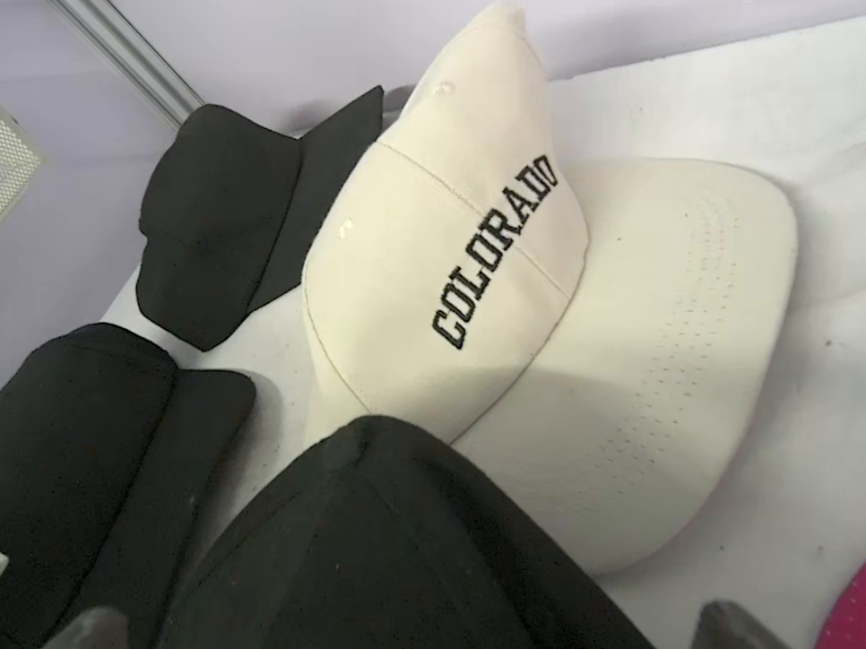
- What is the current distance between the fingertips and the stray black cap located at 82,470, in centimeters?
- 32 cm
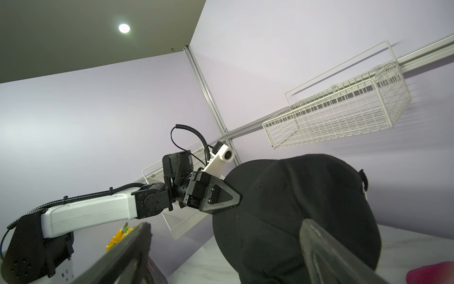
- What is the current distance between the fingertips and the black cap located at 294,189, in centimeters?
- 10 cm
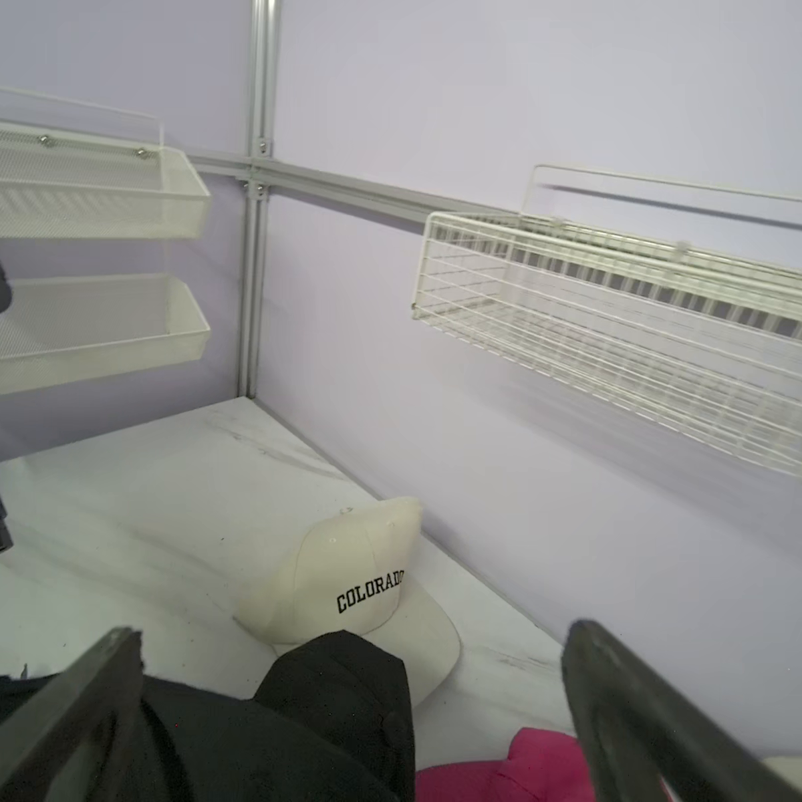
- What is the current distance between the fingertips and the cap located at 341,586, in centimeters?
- 39 cm
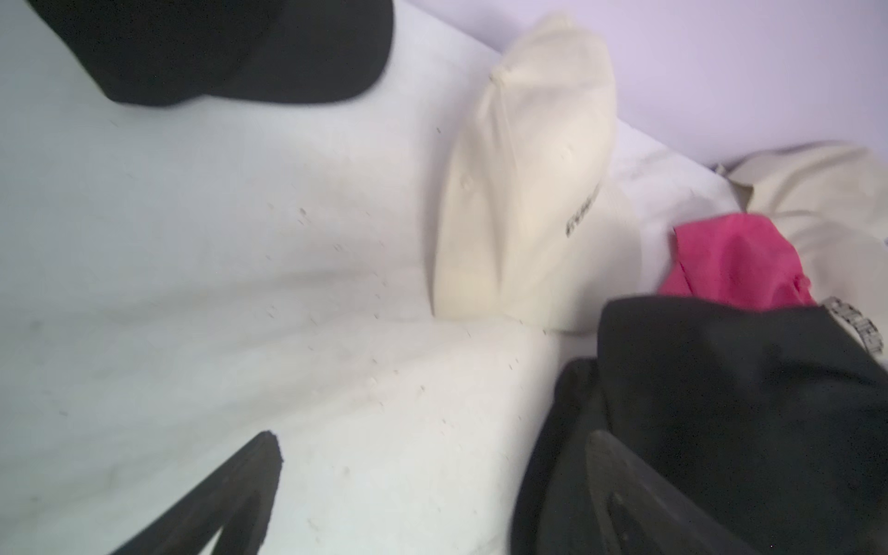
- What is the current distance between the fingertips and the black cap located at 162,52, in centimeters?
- 23 cm
